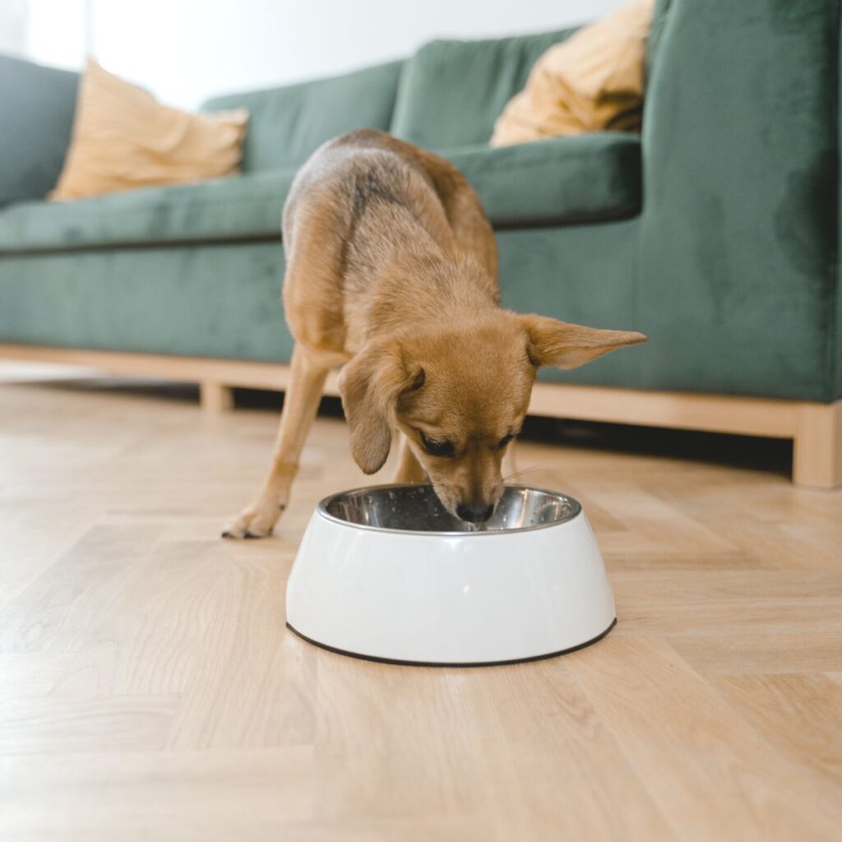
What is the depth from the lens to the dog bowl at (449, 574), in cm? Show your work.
Edge pixels: (285, 588), (611, 586)
Physical size across the view: about 39.1 cm
Size in the image = sqrt((611 - 285)^2 + (588 - 586)^2) = 326 px
Focal length: about 920 px
Distance from the camera = focal length * physical size / size in the image = 920 * 39.1 / 326 = 110.3 cm
